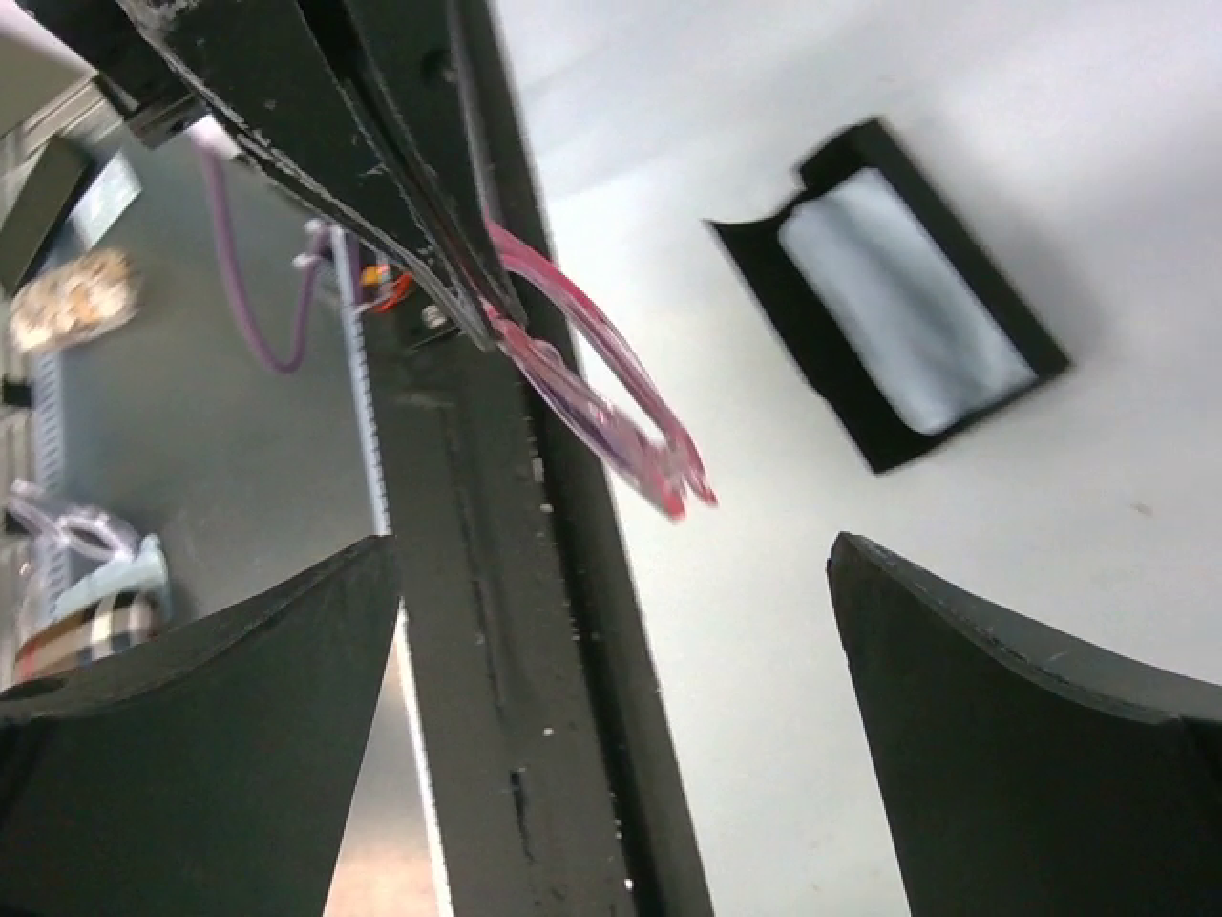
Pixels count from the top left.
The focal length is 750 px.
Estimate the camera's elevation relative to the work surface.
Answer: Approx. 39 centimetres
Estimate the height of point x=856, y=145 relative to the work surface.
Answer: Approx. 3 centimetres
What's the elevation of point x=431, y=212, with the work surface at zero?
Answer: Approx. 26 centimetres
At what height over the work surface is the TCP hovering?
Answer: Approx. 26 centimetres
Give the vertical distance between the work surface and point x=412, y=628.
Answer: Approx. 0 centimetres
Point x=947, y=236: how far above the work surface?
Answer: Approx. 3 centimetres
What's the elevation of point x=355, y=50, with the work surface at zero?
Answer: Approx. 29 centimetres
